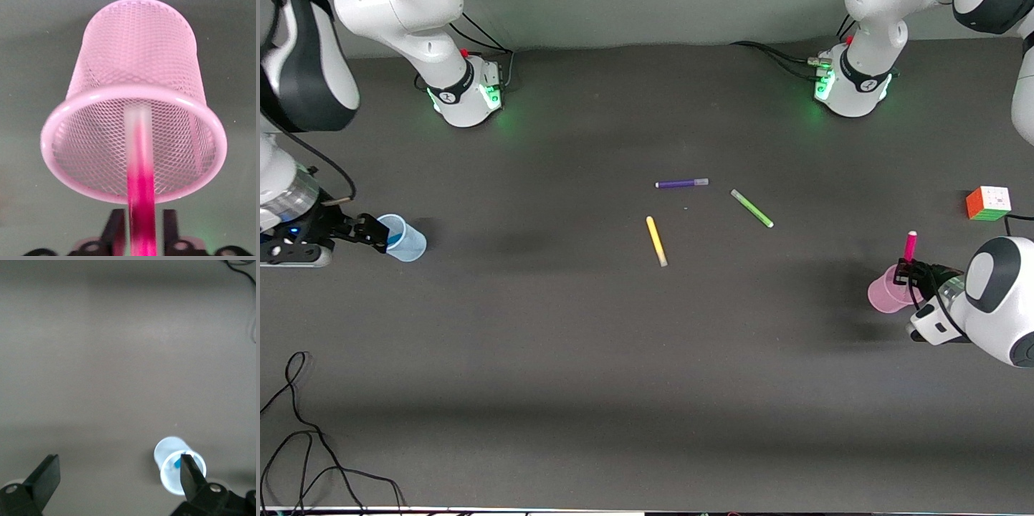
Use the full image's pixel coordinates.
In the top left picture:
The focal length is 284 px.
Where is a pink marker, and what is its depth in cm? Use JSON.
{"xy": [143, 206], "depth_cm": 14.1}
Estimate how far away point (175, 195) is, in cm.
16.7
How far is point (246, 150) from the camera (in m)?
0.293
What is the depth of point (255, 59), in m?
0.213
